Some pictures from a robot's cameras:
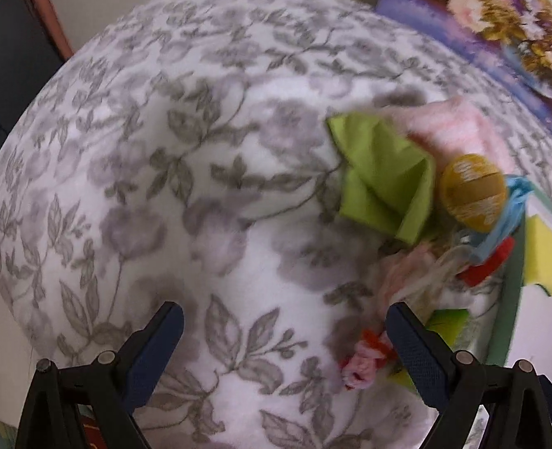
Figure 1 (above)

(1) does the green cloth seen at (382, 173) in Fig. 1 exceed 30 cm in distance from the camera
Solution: no
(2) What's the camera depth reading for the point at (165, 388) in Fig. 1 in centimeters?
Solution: 14.8 cm
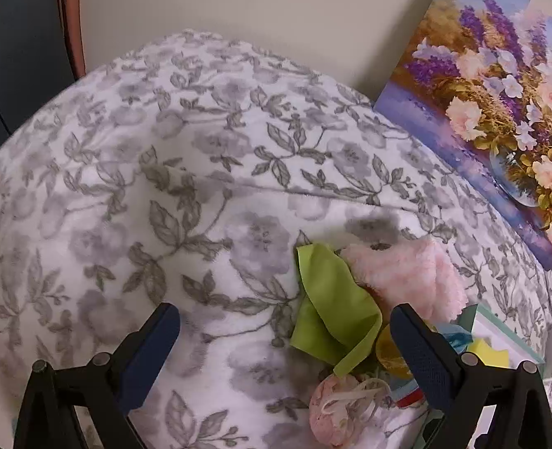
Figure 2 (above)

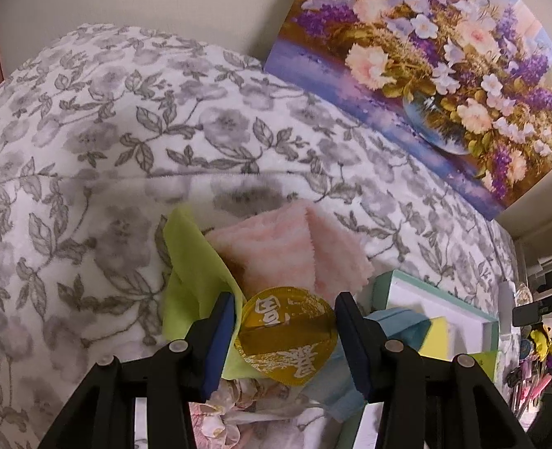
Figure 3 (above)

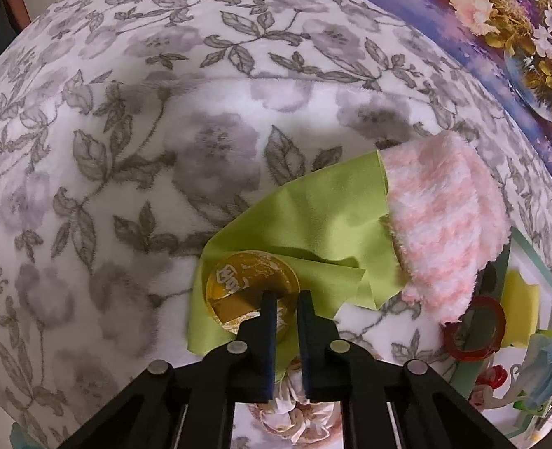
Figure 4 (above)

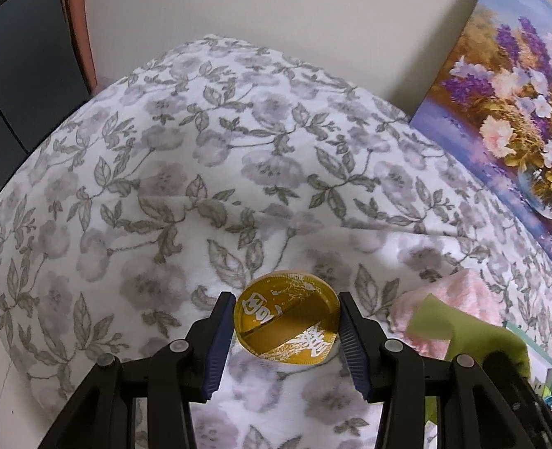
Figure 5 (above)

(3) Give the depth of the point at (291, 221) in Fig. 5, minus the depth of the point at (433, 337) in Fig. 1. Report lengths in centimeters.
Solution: 18.1 cm
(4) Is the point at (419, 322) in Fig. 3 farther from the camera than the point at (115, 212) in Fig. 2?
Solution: no
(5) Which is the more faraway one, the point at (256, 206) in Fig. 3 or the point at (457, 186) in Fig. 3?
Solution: the point at (457, 186) in Fig. 3
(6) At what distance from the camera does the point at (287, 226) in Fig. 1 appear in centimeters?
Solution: 18.6 cm
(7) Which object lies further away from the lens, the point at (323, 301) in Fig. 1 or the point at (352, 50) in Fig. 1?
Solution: the point at (352, 50) in Fig. 1
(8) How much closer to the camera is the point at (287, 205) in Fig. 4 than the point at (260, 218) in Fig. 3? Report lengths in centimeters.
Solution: 5.7 cm
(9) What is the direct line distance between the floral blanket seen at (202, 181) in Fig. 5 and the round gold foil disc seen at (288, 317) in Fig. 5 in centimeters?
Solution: 21.4 cm
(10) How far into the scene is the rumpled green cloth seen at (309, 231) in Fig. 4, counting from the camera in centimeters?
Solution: 13.4 cm
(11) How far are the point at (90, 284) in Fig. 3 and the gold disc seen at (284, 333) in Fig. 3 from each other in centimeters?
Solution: 17.7 cm
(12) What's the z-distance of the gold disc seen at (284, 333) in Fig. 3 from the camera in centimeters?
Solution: 11.3 cm
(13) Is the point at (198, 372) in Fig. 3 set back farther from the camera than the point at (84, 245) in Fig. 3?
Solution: no
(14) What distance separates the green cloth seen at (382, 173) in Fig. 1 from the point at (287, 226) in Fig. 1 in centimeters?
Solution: 8.2 cm
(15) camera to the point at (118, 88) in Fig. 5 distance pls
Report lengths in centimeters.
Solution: 34.7 cm
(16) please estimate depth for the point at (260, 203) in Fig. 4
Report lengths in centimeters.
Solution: 14.0 cm
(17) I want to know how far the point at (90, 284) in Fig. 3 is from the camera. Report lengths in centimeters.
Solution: 17.3 cm
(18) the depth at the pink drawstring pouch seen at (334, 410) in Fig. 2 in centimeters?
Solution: 14.0 cm
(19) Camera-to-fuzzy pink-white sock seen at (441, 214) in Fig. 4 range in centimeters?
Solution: 11.5 cm
